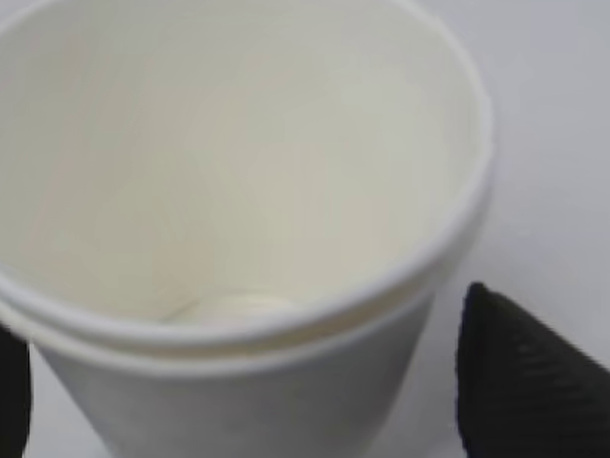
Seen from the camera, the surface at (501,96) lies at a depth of 0.228 metres.
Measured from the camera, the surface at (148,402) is 0.085 metres away.
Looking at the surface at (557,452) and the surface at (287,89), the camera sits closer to the surface at (557,452).
